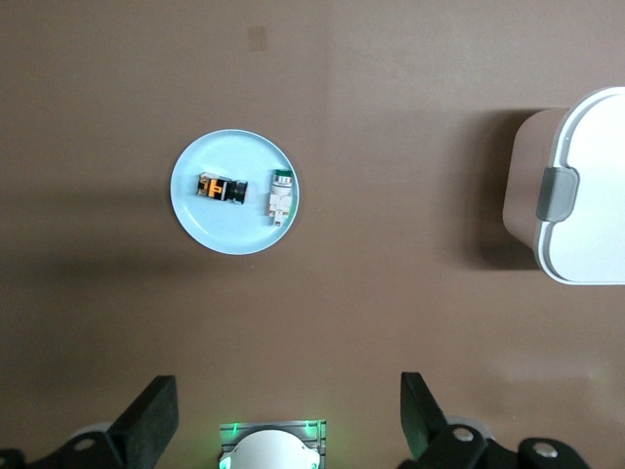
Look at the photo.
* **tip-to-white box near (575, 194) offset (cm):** right by 32; up by 9; forward by 29
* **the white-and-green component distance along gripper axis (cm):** 39
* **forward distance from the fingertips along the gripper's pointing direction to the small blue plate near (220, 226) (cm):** 42
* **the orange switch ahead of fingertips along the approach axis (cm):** 38
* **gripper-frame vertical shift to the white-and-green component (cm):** up by 9
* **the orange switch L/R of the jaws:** left
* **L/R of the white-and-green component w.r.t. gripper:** left
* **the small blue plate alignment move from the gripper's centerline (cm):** left by 14; up by 4
